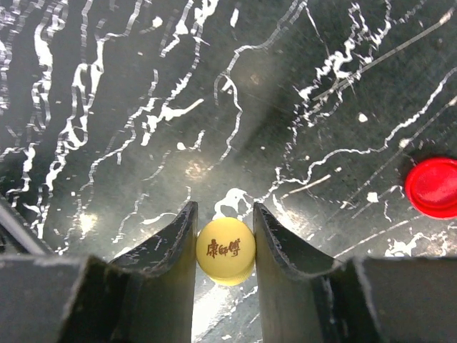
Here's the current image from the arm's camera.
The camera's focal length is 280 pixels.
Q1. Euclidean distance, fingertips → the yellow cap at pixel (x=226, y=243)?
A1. 3.1 cm.

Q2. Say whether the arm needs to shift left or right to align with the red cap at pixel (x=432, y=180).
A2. Right.

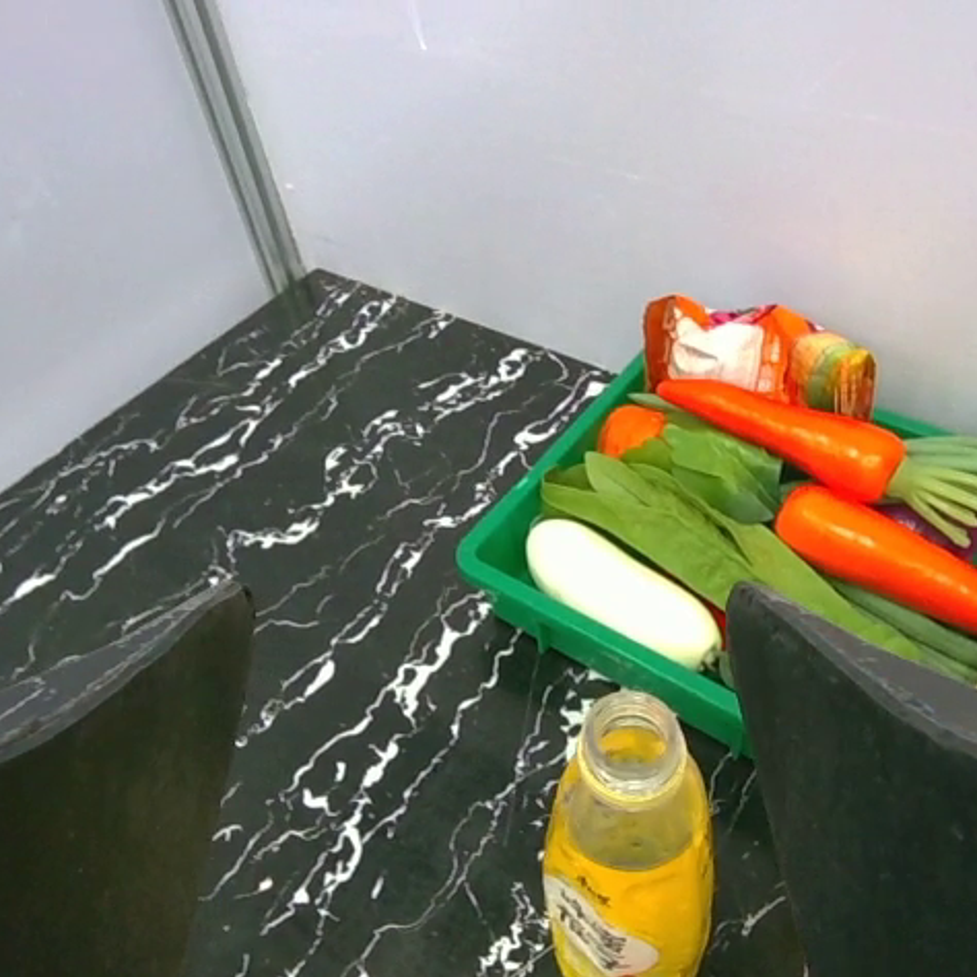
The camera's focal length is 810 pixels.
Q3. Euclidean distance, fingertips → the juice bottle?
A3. 12.3 cm.

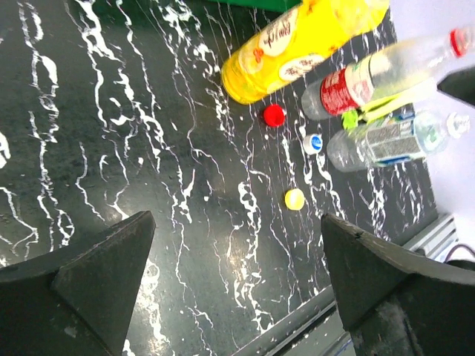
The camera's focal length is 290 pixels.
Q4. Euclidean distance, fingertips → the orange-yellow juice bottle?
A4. 21.7 cm.

